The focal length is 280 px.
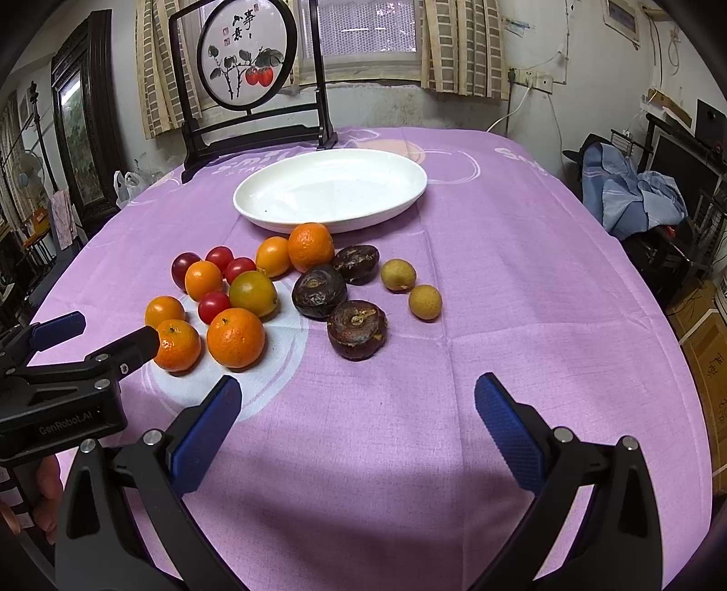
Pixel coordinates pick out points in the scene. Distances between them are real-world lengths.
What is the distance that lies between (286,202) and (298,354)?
243 mm

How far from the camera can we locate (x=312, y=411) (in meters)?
0.164

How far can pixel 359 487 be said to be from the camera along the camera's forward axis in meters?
0.128

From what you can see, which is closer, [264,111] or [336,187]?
[336,187]

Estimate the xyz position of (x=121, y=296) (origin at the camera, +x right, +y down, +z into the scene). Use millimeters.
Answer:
(-297, -1, 253)

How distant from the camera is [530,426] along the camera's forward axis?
0.066 metres

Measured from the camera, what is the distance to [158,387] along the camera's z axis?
6.81 inches

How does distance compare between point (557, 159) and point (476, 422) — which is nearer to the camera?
point (476, 422)

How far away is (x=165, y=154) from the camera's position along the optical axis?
110.3cm

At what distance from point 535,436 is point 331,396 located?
131mm

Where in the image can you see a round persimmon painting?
[245,54]

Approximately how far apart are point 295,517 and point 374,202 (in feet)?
1.090

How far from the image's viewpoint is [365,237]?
293 millimetres

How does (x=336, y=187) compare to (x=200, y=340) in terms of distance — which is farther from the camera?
(x=336, y=187)

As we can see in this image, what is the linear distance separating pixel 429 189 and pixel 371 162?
11.8cm

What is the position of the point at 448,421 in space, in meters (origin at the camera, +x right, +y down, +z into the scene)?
(0.053, 0.074, 0.151)

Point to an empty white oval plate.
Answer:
(272, 216)

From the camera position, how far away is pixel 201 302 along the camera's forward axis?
8.20 inches

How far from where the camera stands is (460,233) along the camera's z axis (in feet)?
0.931
